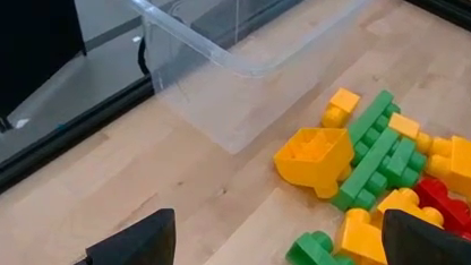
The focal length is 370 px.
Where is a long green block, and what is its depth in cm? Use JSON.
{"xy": [370, 124], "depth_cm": 45.7}
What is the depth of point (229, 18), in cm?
52.5
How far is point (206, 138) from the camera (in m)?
0.457
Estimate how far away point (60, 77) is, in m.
1.704
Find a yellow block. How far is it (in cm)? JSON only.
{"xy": [345, 101], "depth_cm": 47.6}
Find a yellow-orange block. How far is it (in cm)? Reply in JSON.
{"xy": [313, 160], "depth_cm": 39.1}
